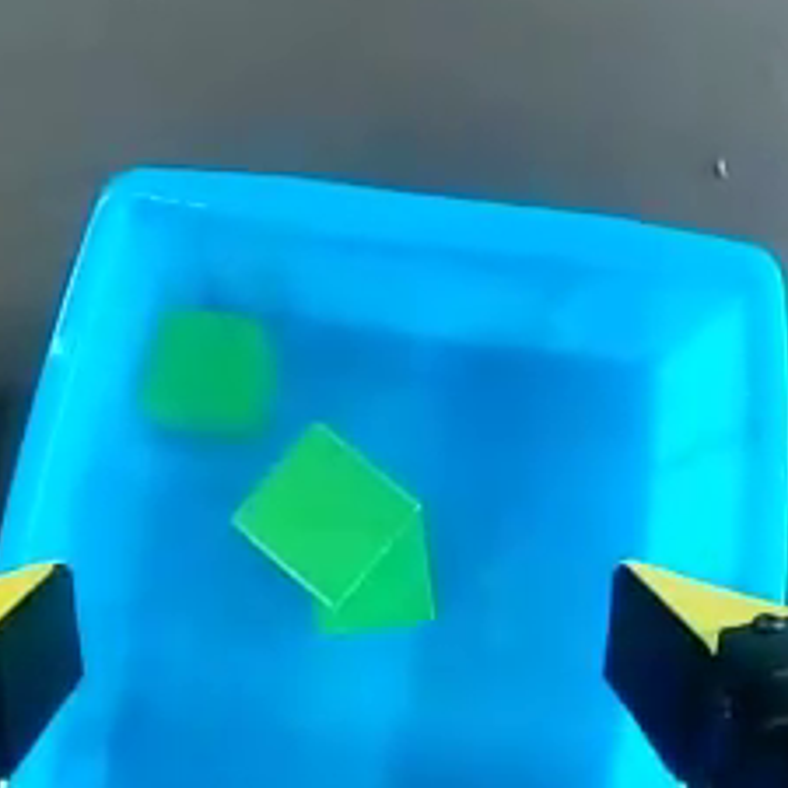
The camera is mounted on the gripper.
Question: Estimate the tilted green cube at column 337, row 516's real width, not how big it looks in the image. (in cm)
Answer: 3.0cm

Question: Camera-to-flat green cube at column 211, row 369 range (cm)?
Answer: 20.7cm

